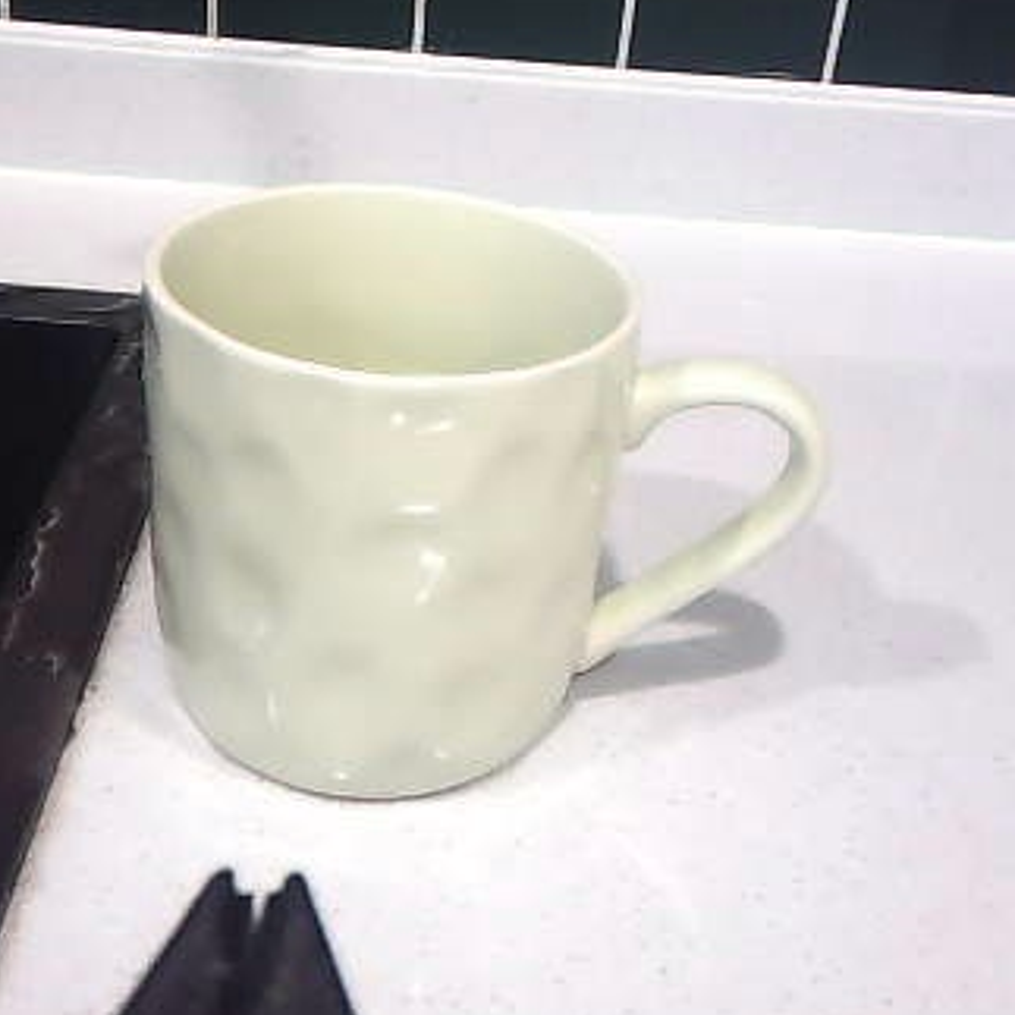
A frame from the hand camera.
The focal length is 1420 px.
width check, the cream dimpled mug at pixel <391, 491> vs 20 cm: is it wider No
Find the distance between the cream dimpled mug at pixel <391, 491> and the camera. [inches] 9.3
